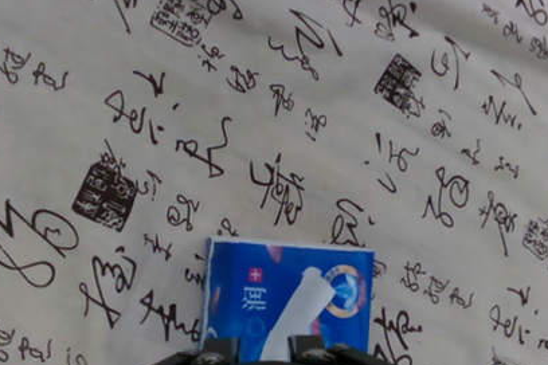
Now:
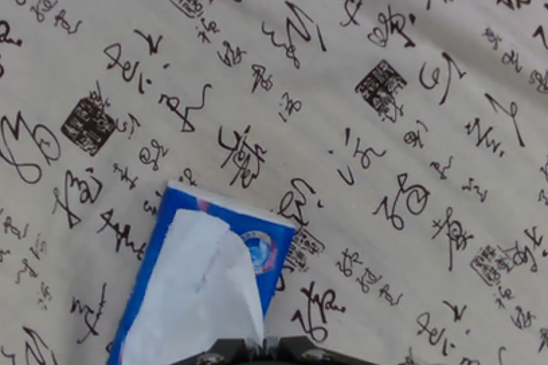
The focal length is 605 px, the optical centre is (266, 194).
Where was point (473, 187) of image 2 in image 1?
[505, 165]
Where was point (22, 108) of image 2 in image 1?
[10, 195]
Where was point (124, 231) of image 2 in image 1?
[170, 313]
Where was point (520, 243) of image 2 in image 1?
out of view
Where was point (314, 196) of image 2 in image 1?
[363, 214]
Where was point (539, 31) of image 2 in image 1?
[520, 0]
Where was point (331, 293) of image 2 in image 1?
[403, 314]
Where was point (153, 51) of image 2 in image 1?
[158, 92]
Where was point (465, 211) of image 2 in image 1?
[503, 191]
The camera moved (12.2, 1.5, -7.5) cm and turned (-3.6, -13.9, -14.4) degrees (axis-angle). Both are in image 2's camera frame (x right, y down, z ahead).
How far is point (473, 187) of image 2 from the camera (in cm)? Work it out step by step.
Same point in image 1: (505, 165)
Lens distortion: small
Corrected for the turn = (505, 165) rotated by (3.6, 13.9, 14.4) degrees = (701, 210)
Shift in x = 701 − 473 = 228 px
Pixels from centre = 701 − 266 = 435 px
Depth = (focal length × move right − pixels from centre × move ahead) / shift = (605 × 12.2 − 435 × (-7.5)) / 228 = (7381 − (-3262.5)) / 228 = 10643.5 / 228 = 46.7 cm
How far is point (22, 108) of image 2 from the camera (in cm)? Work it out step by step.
Same point in image 1: (10, 195)
Lens distortion: small
Corrected for the turn = (10, 195) rotated by (3.6, 13.9, 14.4) degrees = (179, 116)
Shift in x = 179 − 22 = 157 px
Pixels from centre = 179 − 266 = -87 px
Depth = (focal length × move right − pixels from centre × move ahead) / shift = (605 × 12.2 − (-87) × (-7.5)) / 157 = (7381 − 652.5) / 157 = 6728.5 / 157 = 42.9 cm
